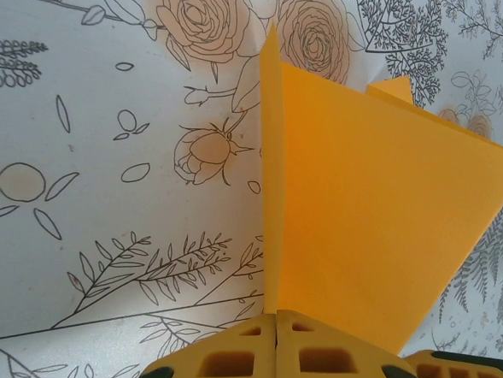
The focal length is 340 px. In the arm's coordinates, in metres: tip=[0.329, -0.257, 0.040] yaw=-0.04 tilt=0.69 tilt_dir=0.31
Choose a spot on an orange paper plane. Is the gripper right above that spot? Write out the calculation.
Orange paper plane: pixel (376, 213)
Going straight down, the gripper lands at: (223, 289)
Offset right in the picture ≈ 0.044 m
Offset up in the picture ≈ 0.025 m
Picture right, in the arm's axes = (cos(yaw), sin(yaw)) = (cos(-0.04), sin(-0.04)) = (0.999, -0.040)
Picture up, in the arm's axes = (-sin(yaw), cos(yaw)) = (0.040, 0.999)
Move = offset right * picture right + offset up * picture up = 0.044 * (0.999, -0.040) + 0.025 * (0.040, 0.999) = (0.045, 0.023) m
Target = tip + move = (0.329, -0.257) + (0.045, 0.023) = (0.374, -0.234) m
Length of the move = sqrt(0.045^2 + 0.023^2) = 0.051 m
Lined up (within 0.02 m)? 0.051 >= 0.02, so no
